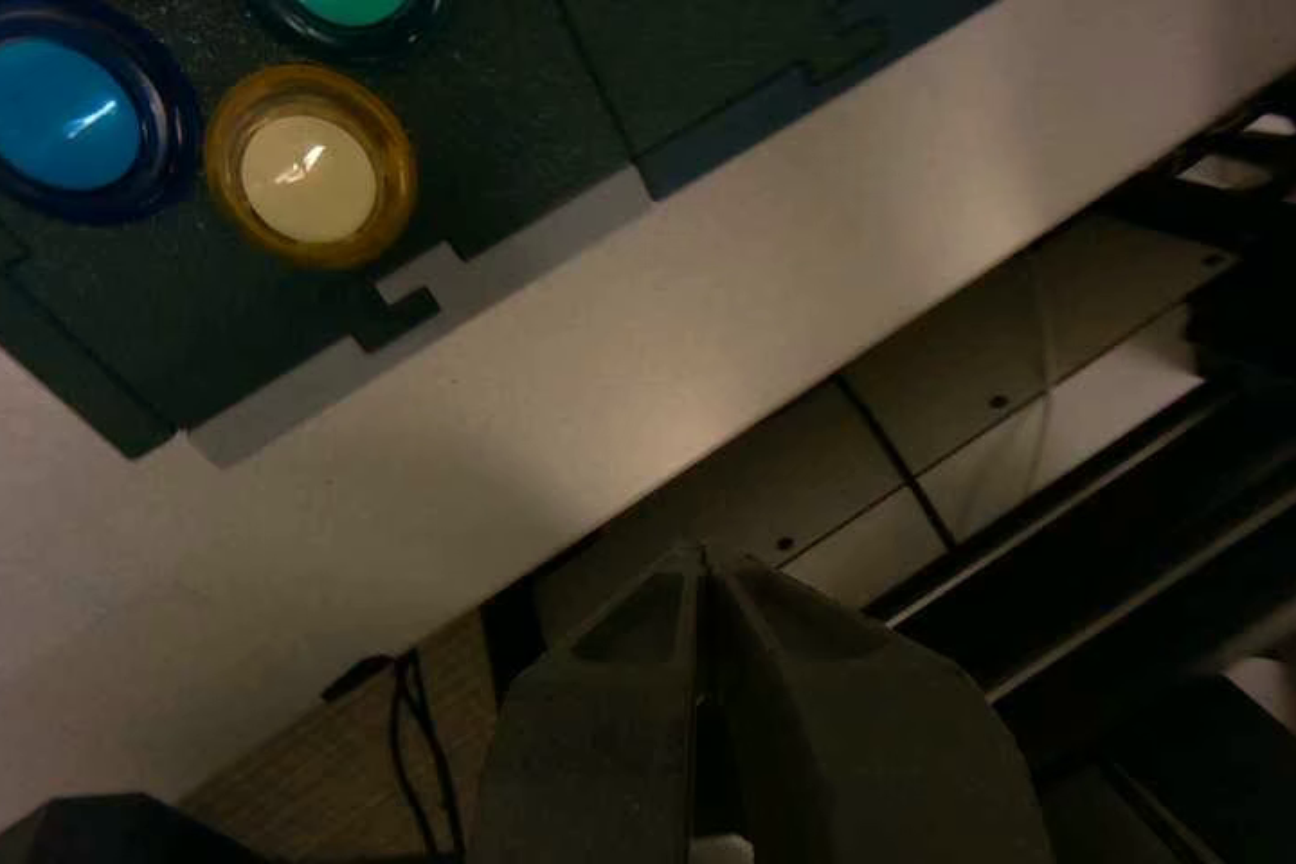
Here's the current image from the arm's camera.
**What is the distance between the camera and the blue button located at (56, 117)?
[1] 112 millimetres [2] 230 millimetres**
[1]

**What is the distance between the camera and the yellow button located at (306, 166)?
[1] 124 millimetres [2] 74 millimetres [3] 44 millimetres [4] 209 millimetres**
[1]

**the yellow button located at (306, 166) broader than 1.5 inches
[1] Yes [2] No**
[2]

